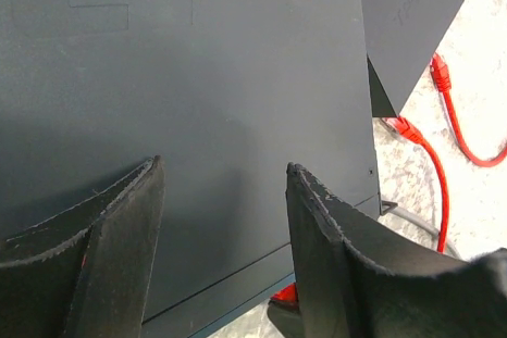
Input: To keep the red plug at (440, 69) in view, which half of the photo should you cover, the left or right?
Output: left
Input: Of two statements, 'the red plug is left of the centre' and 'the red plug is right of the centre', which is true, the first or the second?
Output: the second
